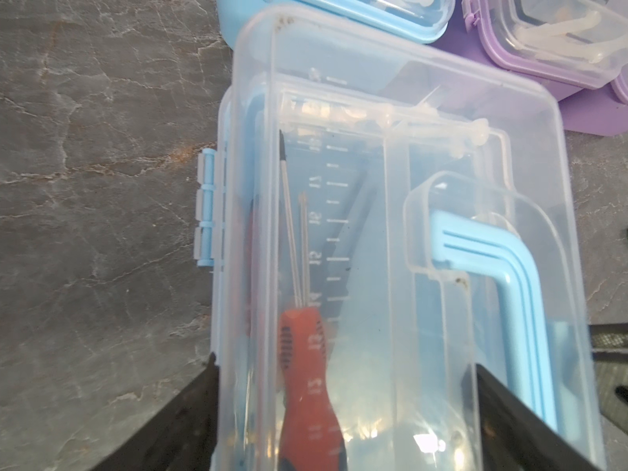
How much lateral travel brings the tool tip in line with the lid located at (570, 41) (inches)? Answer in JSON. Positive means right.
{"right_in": 7.1}
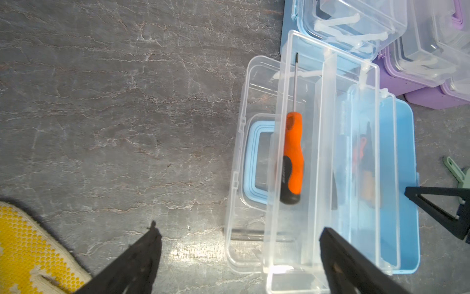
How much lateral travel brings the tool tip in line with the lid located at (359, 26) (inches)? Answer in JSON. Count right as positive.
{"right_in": 7.1}
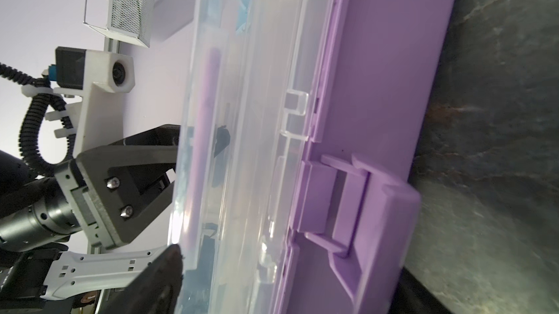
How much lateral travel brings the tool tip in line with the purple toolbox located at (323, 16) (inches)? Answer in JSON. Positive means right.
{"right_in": 0.8}
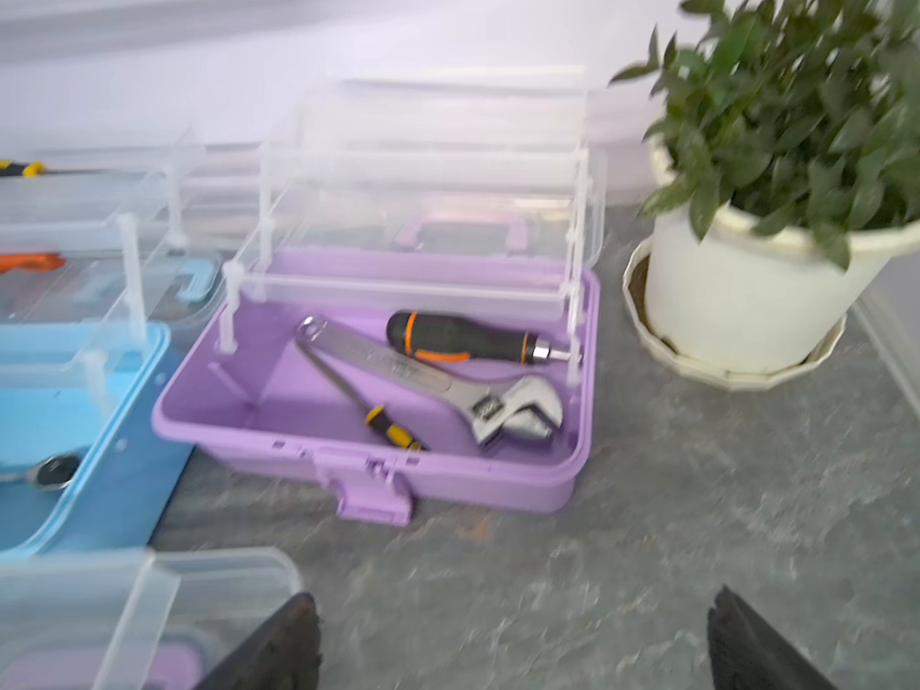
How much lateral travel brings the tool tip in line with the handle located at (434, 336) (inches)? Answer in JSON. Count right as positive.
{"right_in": -2.4}
